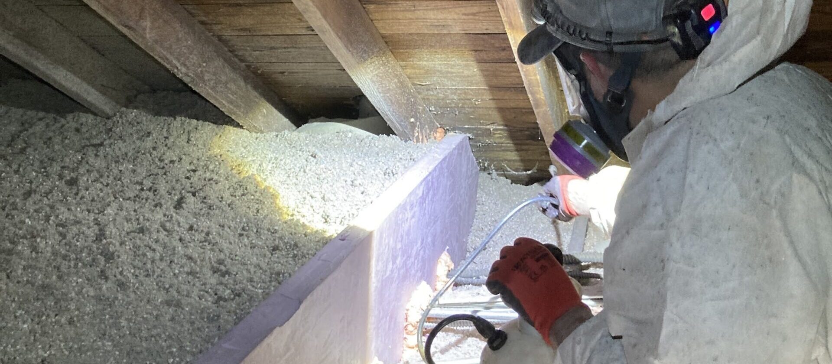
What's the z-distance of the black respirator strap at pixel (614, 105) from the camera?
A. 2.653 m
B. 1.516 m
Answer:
B
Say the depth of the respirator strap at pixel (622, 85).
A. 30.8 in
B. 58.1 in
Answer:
B
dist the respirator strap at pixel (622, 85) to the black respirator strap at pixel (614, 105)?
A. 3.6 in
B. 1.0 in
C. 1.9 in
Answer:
C
